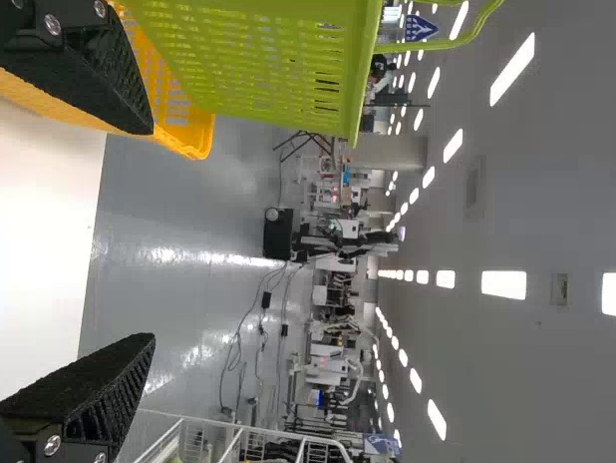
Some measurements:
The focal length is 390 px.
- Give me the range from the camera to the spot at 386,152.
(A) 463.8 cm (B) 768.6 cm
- (B)
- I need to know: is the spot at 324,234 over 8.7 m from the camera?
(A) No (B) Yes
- (A)
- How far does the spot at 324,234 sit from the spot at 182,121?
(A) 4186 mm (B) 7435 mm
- (A)
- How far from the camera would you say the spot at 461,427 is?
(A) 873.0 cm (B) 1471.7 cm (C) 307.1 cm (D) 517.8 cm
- (D)
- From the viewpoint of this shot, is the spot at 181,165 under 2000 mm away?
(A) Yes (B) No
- (B)
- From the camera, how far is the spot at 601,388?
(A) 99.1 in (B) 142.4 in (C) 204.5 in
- (A)
